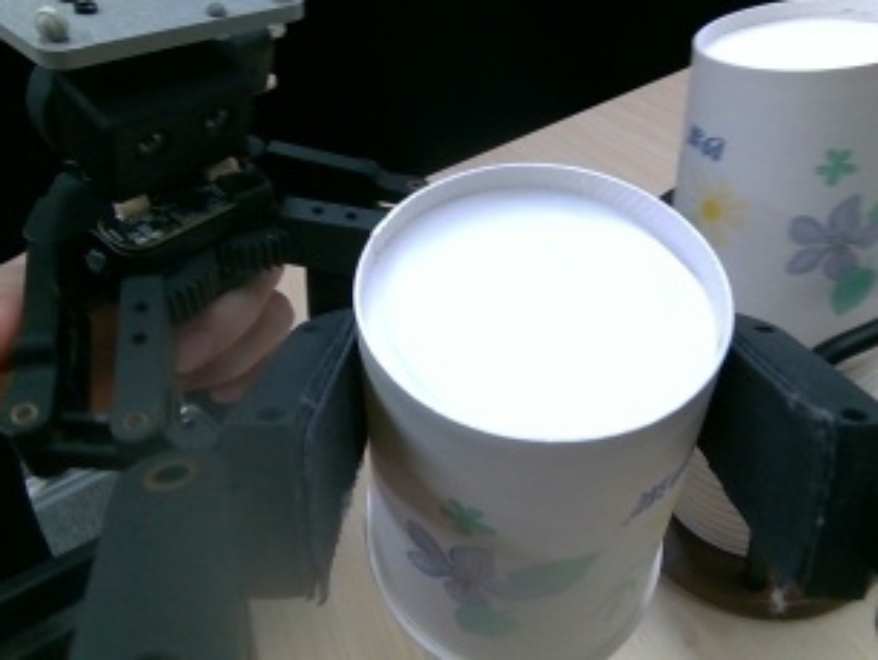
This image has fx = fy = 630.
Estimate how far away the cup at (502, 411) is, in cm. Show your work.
Real span ≈ 4.4 cm
Endpoints: (368, 411), (704, 411)
Span in the image = 704 − 368 = 336 px
Distance from the camera = focal length × real span / span in the image = 630 × 4.4 / 336 = 8.2 cm
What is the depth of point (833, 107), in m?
0.137
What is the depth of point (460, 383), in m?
0.079
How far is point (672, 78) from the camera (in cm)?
58.8
